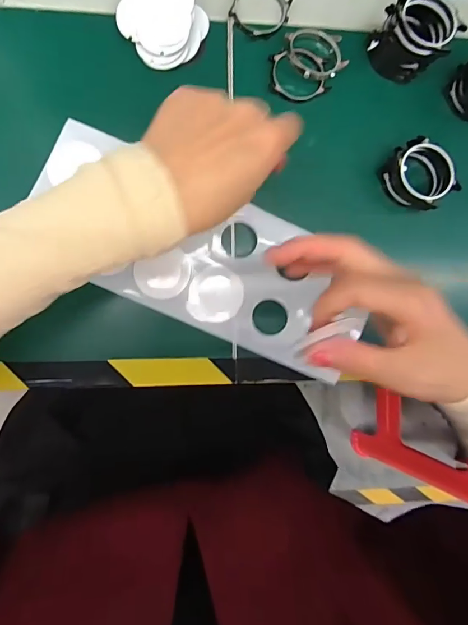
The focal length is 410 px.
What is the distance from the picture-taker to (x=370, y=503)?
116.8 centimetres

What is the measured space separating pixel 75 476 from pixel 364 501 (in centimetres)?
96.1

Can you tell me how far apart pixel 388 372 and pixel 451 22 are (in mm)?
282

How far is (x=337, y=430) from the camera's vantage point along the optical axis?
1184 millimetres

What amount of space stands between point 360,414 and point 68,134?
1052 mm

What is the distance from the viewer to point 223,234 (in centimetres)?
32.2

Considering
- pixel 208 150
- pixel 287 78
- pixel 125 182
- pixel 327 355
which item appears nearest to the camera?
pixel 125 182

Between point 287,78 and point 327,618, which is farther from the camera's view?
point 287,78

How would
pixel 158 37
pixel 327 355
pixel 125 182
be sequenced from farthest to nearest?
pixel 158 37
pixel 327 355
pixel 125 182

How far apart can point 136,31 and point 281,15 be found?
0.124 meters

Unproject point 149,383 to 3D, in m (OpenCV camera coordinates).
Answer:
(-0.066, 0.050, 0.319)

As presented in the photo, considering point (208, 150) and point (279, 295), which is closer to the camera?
point (208, 150)

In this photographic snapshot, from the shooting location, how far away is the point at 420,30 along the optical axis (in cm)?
32.6

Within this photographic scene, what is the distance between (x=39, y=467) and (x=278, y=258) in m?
0.336

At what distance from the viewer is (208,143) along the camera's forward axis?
19.8cm

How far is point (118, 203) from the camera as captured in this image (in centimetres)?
17.6

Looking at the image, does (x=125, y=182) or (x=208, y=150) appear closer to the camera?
(x=125, y=182)

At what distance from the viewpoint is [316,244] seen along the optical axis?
23.8 centimetres

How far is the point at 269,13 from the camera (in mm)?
317

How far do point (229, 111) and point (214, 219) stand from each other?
58mm

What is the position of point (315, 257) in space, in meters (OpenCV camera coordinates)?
(0.046, -0.034, 0.239)

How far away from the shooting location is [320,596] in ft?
0.791

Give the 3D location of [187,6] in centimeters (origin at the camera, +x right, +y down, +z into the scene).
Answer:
(-3.8, -24.7, 29.3)
